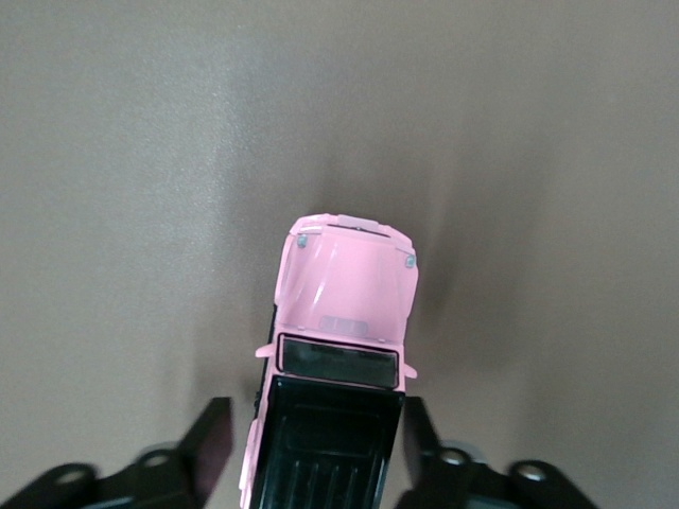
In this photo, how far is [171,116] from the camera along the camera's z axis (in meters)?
0.158

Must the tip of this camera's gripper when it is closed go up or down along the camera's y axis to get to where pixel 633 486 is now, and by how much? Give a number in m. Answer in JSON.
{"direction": "down", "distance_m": 0.051}

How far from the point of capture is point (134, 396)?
0.562 ft

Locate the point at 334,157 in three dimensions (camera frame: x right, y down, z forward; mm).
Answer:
(-3, -41, 167)

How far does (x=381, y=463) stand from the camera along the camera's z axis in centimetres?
13.4

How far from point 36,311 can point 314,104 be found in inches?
5.45

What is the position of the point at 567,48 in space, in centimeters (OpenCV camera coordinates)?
(9.4, -8.9, 17.1)

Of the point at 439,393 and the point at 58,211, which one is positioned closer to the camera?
the point at 58,211

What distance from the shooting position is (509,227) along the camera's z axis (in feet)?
0.587

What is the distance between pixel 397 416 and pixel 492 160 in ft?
0.366

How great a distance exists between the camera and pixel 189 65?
157 mm

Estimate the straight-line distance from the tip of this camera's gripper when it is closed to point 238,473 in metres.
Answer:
0.051

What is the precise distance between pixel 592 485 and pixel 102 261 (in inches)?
9.78

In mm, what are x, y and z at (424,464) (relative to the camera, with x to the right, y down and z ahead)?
(23, 58, 115)

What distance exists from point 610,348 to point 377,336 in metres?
0.123

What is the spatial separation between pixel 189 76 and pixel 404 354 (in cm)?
14.4

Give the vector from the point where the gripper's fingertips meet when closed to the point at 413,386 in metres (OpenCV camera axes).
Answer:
(0.042, -0.005, 0.020)

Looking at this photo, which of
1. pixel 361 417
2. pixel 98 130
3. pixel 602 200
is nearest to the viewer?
pixel 361 417

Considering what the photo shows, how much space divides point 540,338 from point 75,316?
20.0 centimetres

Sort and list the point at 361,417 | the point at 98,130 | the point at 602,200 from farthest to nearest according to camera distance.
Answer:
the point at 602,200
the point at 98,130
the point at 361,417

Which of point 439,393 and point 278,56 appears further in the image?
point 439,393

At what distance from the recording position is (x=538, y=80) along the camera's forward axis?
0.171 metres

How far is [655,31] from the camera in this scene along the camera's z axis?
17.4cm

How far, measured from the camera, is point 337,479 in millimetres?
133

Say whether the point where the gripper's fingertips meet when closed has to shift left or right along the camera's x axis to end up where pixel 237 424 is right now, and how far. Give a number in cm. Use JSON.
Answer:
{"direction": "left", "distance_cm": 3.6}

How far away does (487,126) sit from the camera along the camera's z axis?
6.77 inches
